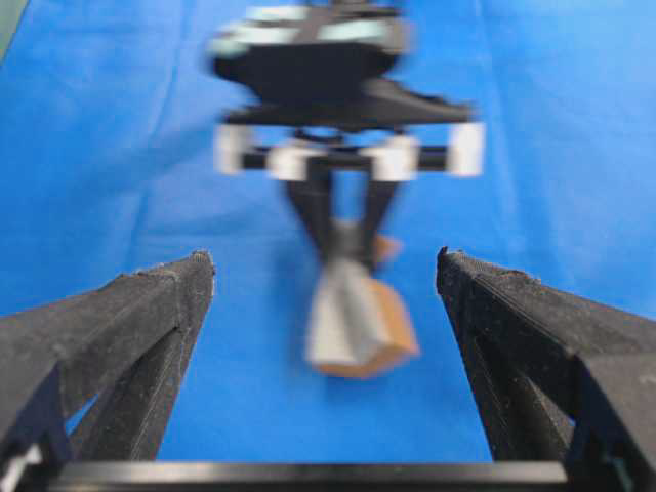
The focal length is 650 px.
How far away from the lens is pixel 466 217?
438 mm

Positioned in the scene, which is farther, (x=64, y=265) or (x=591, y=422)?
(x=64, y=265)

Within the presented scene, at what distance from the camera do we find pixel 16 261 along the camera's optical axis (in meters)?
0.45

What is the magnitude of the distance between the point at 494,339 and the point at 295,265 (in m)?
0.31

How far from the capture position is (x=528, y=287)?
5.00 inches

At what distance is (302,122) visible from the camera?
326 millimetres

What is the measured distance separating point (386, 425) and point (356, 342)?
0.06 metres

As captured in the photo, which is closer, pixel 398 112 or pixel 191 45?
pixel 398 112

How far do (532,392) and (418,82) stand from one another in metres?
0.42

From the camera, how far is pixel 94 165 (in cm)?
49.8

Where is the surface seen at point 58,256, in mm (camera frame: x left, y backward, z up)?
(179, -451, -11)

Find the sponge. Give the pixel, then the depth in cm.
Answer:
(354,318), 34.3 cm

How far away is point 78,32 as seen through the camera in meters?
0.60

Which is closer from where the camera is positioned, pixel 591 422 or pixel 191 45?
pixel 591 422

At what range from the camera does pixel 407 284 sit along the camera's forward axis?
1.359 ft

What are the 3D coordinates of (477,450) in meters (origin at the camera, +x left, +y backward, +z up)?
(-0.087, -0.354, -0.114)

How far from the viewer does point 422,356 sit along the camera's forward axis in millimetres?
387

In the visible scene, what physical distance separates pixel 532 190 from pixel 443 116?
0.16 m
